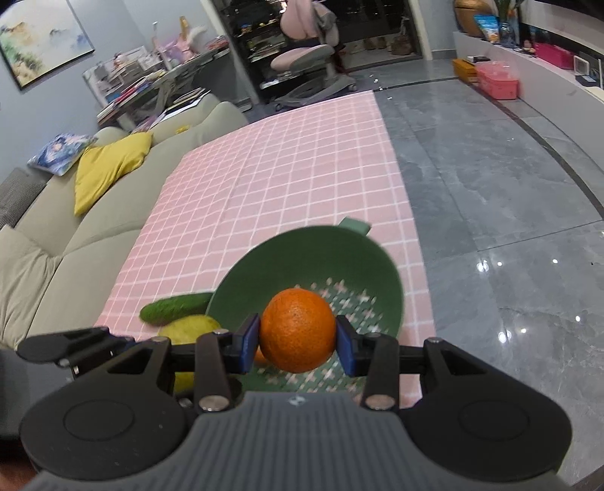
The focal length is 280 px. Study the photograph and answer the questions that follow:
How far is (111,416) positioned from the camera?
44 mm

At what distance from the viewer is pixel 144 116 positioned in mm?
1588

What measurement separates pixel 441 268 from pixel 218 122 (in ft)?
3.88

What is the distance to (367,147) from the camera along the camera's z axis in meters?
0.53

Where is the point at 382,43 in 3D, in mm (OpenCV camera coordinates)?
(1089, -2769, 2822)

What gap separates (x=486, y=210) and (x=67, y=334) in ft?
3.50

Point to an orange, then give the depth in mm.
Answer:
[297, 329], 118 mm

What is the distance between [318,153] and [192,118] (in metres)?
1.02

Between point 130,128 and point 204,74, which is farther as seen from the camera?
point 204,74

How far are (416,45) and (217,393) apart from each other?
3226 millimetres

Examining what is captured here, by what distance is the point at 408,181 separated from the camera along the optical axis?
103.1cm

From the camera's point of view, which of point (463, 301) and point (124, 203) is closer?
point (463, 301)

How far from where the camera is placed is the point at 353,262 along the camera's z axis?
305mm

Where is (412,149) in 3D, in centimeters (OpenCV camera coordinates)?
(51.7, -48.2, 115.6)

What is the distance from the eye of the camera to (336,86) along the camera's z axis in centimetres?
182.4

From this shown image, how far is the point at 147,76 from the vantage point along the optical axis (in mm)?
1274

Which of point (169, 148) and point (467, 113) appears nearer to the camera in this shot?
point (169, 148)

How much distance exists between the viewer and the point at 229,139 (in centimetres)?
84.5
